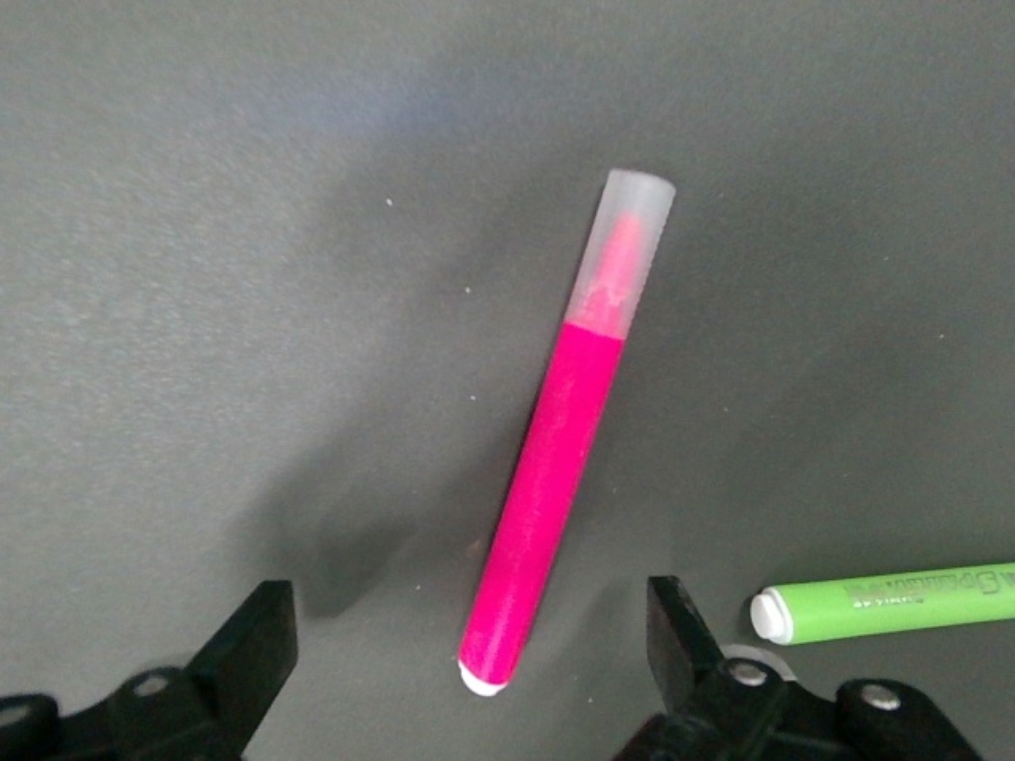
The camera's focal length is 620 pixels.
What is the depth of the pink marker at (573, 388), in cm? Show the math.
True span: about 13.8 cm
Opposite edges: (474, 691), (645, 174)
Span in pixels = sqrt((645 - 474)^2 + (691 - 174)^2) = 545 px
Depth = focal length * true span / span in pixels = 620 * 13.8 / 545 = 15.7 cm
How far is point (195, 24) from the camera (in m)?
0.13
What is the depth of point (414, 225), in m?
0.14
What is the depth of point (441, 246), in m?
0.14
